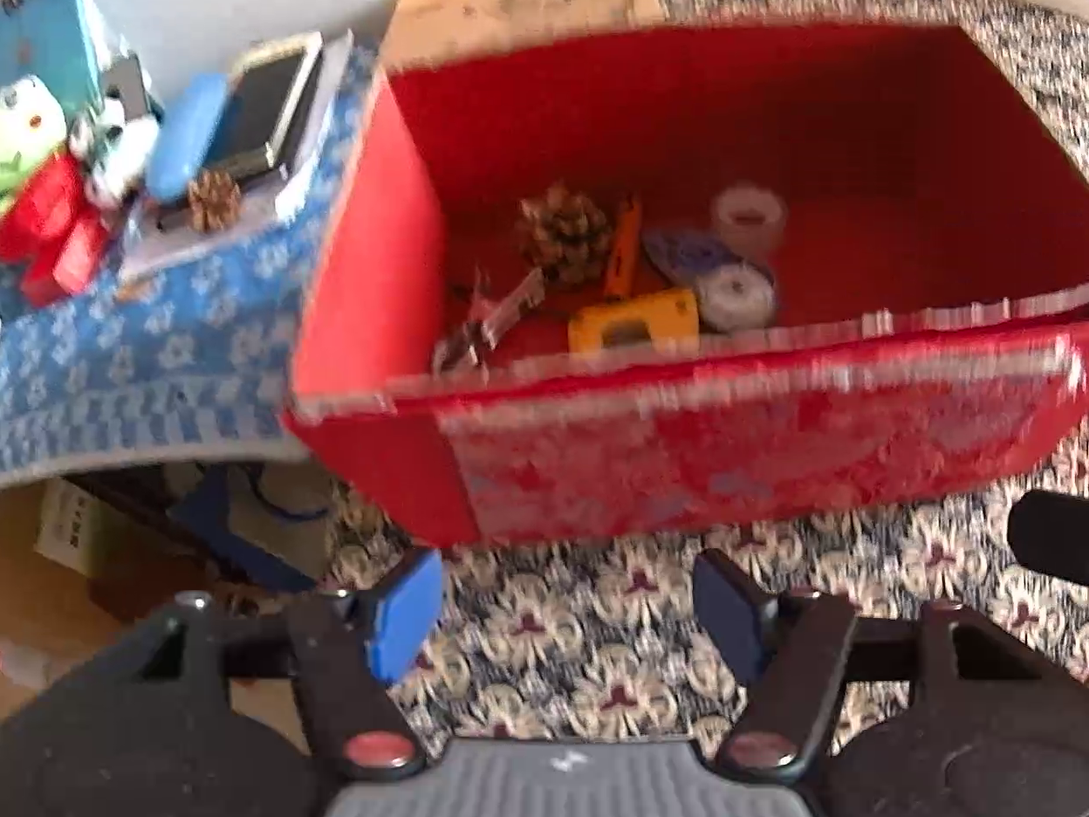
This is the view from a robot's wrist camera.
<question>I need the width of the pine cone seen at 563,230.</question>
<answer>1.9 in.</answer>
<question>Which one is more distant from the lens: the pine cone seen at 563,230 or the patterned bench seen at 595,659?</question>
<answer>The pine cone.</answer>
